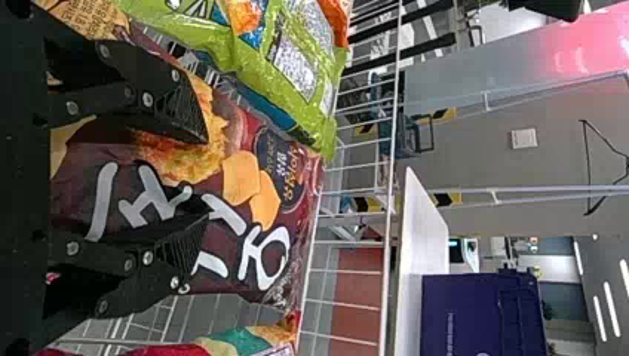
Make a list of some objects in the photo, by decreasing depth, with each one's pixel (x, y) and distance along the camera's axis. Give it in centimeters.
1. dark blue box: [499, 313]; 90.6 cm
2. green snack bag: [285, 58]; 27.3 cm

